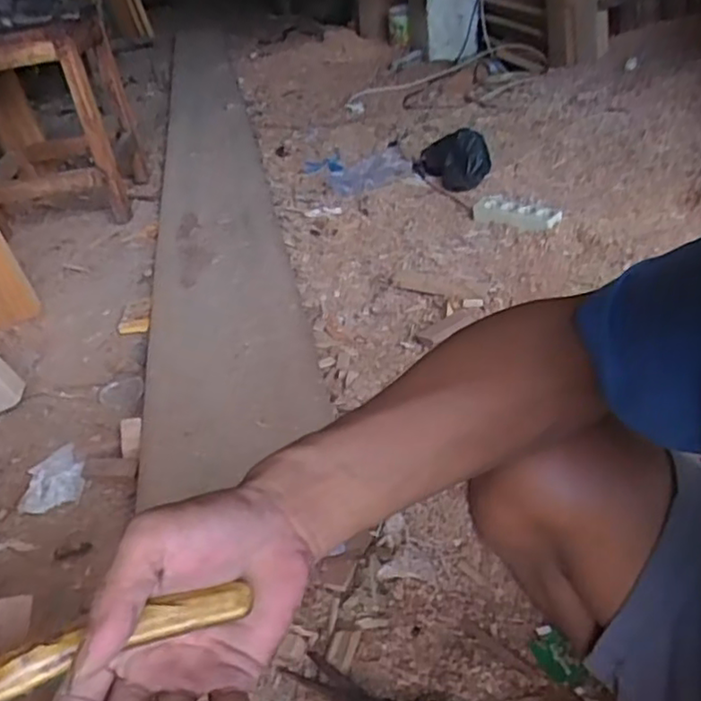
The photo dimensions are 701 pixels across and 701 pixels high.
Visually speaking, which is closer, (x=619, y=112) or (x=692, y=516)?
(x=692, y=516)

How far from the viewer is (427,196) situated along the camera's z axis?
1.714 metres

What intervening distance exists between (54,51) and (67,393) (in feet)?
2.776

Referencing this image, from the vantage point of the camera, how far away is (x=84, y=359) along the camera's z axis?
1241mm

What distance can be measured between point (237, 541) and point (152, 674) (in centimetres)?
6.6

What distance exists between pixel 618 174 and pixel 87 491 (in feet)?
4.532

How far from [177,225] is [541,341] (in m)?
1.395

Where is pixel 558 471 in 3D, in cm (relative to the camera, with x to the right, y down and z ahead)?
(12.4, 7.2, 40.1)

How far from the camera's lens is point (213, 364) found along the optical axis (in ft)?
3.637

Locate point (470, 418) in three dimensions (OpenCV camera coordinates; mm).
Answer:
(63, 36, 357)

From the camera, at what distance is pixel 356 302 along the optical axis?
4.482 feet

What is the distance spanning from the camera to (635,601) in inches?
15.82

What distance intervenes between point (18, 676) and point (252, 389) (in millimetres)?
751

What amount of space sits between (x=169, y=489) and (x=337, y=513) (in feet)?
2.050

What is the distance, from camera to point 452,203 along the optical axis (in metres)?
1.657

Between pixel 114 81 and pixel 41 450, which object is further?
pixel 114 81

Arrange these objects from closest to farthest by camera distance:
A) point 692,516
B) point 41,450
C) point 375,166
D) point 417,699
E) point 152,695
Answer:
point 152,695
point 692,516
point 417,699
point 41,450
point 375,166

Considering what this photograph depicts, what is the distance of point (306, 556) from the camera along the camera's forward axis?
1.064 ft

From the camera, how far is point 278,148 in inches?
84.96

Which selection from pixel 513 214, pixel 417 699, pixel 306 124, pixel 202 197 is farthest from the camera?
pixel 306 124

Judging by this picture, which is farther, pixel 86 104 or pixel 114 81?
pixel 114 81

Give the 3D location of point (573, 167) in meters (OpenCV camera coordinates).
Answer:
(0.558, -0.459, 1.689)

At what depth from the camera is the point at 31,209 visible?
190.5 cm
